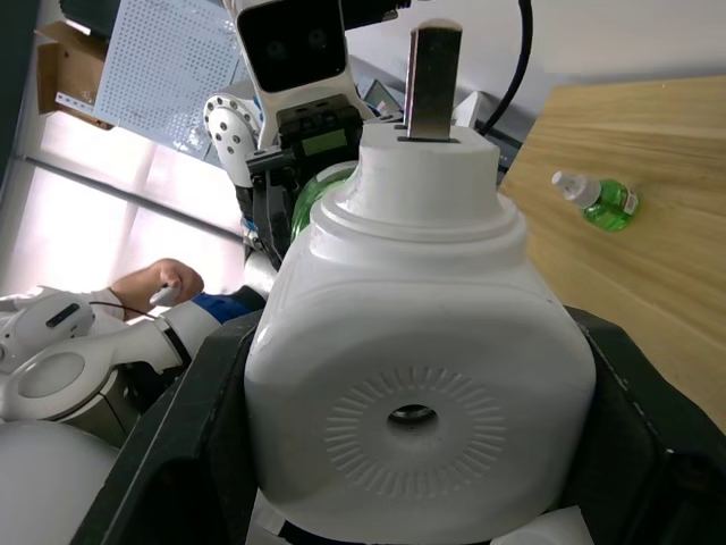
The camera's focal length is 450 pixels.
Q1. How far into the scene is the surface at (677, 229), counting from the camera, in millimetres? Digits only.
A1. 365

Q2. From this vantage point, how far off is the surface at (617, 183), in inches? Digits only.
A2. 16

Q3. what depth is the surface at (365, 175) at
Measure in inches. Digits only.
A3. 3

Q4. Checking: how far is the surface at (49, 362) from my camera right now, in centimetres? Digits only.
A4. 29

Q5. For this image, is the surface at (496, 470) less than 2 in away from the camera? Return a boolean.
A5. false

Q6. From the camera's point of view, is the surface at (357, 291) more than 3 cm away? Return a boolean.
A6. true

